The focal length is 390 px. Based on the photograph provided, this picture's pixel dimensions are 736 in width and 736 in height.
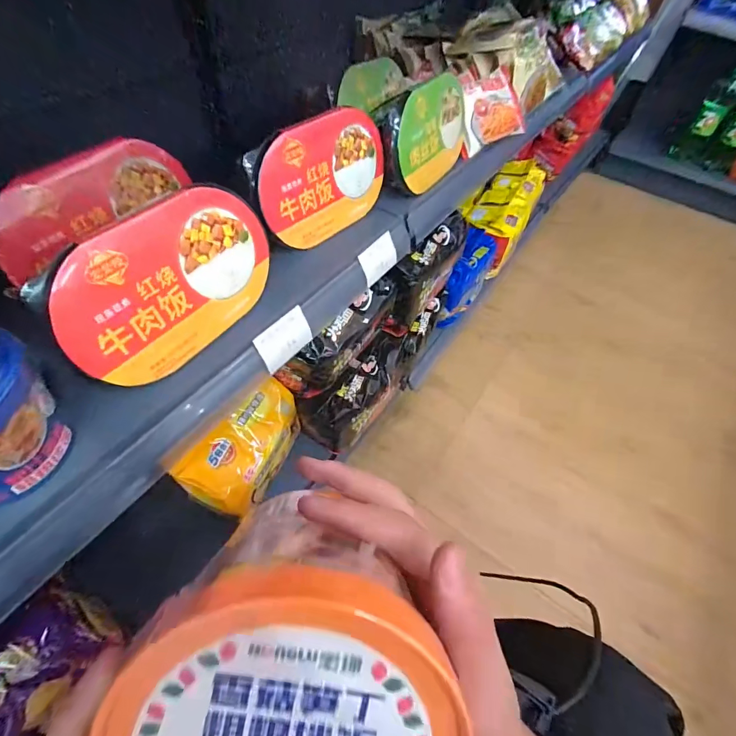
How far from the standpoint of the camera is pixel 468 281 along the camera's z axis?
2.880 feet

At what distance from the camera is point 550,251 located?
132.9 centimetres

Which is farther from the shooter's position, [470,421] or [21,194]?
[470,421]

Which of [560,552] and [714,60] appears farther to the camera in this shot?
[714,60]

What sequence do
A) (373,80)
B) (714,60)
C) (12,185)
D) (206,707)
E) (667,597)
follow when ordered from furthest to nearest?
(714,60), (667,597), (373,80), (12,185), (206,707)

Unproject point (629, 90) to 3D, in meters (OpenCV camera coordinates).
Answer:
(1.326, -1.412, 1.967)

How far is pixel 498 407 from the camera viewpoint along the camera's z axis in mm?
997

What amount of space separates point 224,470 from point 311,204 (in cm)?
37.9

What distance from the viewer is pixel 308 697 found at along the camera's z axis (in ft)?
0.389

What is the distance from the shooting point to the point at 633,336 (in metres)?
1.095

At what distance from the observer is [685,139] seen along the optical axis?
5.844 feet

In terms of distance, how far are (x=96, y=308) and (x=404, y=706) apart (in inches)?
12.65

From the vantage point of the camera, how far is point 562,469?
0.960 meters

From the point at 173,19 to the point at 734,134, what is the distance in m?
2.092

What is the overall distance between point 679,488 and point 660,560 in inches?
7.05

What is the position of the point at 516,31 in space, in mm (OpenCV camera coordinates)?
(286, -647, 746)

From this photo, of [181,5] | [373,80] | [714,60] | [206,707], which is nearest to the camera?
[206,707]

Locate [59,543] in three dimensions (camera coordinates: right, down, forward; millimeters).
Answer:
(-240, 137, 301)

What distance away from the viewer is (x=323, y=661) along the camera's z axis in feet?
0.383

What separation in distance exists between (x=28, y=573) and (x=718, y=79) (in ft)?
8.407

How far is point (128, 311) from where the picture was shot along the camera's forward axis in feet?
1.043

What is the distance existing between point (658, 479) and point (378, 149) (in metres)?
1.009

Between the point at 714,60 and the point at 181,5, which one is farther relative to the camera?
the point at 714,60
